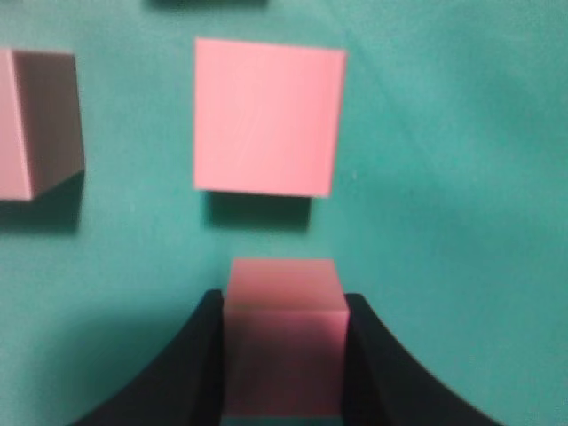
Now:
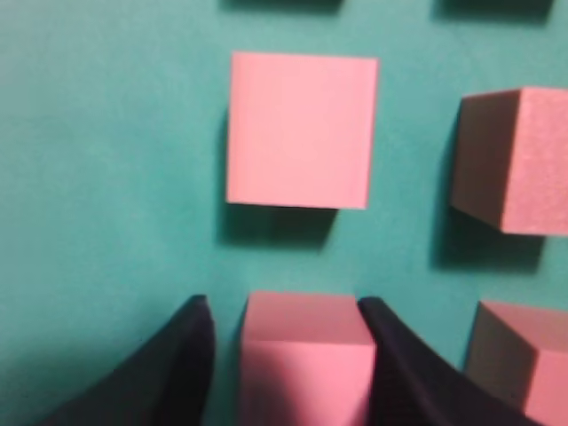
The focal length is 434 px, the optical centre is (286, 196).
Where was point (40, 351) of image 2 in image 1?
out of view
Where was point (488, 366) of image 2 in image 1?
on the gripper
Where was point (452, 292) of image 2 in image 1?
[182, 41]
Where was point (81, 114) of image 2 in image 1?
out of view
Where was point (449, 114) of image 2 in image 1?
out of view
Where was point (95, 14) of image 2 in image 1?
out of view
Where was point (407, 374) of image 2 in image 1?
on the gripper
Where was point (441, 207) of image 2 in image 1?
out of view
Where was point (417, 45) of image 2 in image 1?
out of view
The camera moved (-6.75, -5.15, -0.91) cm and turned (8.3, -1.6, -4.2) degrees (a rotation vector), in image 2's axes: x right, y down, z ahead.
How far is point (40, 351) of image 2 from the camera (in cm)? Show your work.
Same point in image 1: out of view, so can't triangulate
Depth ≈ 12.6 cm
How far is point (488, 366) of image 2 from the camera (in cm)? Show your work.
Same point in image 1: it moves with the camera, so can't triangulate
Depth ≈ 8.3 cm
